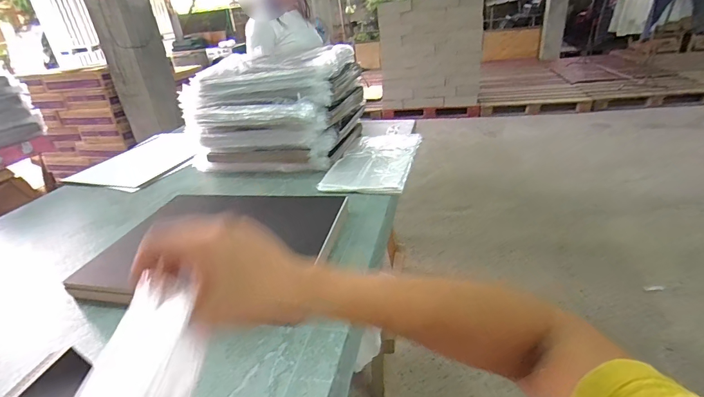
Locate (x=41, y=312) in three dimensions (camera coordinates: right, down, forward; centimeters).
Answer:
(-67.1, 24.7, 78.8)

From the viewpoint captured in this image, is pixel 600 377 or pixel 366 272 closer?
pixel 600 377

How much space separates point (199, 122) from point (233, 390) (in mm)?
945

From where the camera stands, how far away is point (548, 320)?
0.27 meters

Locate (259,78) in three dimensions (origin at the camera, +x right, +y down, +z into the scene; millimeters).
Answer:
(-286, -372, 1131)

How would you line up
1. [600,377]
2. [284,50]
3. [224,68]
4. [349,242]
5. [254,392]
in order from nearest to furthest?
[600,377] < [254,392] < [349,242] < [224,68] < [284,50]

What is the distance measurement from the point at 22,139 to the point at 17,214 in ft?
3.93

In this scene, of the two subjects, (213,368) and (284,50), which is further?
(284,50)

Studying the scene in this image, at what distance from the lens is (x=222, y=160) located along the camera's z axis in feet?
4.32

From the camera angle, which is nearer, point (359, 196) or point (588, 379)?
point (588, 379)

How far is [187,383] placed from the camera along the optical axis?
20.8cm

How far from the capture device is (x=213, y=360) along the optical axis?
1.921 ft

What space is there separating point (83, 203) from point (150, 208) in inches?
12.43

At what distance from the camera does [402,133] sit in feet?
4.89

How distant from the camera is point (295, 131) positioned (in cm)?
116.8

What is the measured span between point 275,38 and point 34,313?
1.61m

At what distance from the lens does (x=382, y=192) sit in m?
1.02

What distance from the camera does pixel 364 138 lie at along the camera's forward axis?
147.3 centimetres

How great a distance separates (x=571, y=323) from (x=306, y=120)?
0.95 meters

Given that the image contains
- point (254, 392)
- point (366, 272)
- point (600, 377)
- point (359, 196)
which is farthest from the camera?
point (359, 196)

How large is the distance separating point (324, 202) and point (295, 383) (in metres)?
0.50

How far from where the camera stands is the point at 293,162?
1.24m

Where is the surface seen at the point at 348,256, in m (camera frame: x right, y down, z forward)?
(-0.008, 0.128, 0.801)
